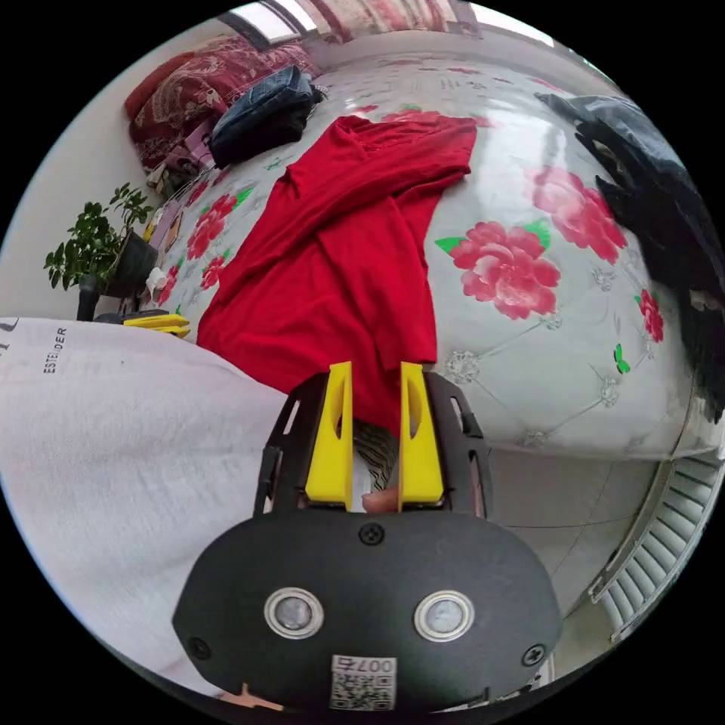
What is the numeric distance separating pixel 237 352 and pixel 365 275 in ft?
0.702

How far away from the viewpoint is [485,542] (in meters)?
0.038

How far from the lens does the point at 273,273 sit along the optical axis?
0.951 ft

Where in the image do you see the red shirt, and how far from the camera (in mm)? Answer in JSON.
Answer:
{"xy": [340, 257], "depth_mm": 254}

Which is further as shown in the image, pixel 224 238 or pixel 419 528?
pixel 224 238

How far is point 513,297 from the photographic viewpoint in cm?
19.4

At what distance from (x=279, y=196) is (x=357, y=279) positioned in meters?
0.282

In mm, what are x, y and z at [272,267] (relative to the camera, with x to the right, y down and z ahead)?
(-137, -158, 295)

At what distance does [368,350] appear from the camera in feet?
0.732

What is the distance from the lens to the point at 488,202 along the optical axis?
20.7cm

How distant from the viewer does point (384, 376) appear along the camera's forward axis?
0.221 meters

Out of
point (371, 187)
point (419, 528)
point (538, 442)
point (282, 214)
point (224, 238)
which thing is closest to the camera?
point (419, 528)

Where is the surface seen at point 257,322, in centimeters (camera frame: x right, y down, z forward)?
(-14.9, -6.6, 28.3)

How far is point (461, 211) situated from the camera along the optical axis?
219 millimetres

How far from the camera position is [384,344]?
0.220 meters

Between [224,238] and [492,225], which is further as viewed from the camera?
[224,238]

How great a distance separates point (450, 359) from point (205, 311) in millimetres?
410

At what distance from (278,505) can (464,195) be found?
37.1 centimetres
